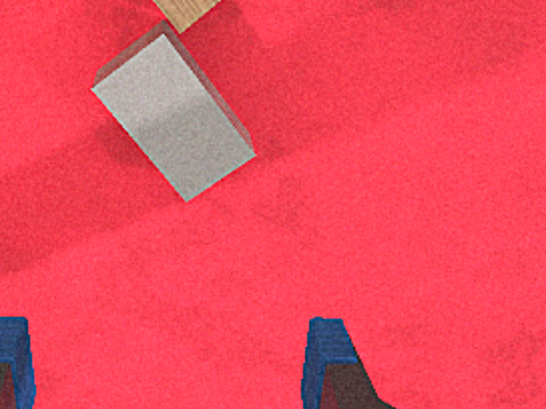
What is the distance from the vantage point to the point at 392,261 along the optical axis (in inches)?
15.59

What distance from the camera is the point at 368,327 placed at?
16.36 inches

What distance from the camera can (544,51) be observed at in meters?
0.351

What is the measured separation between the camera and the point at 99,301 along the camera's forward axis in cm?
38.2

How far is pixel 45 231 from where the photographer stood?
357mm

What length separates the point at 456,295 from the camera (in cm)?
41.3

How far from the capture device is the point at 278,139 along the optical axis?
0.352 metres

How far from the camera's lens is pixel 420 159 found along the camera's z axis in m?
0.369

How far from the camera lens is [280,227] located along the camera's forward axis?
37.6 centimetres
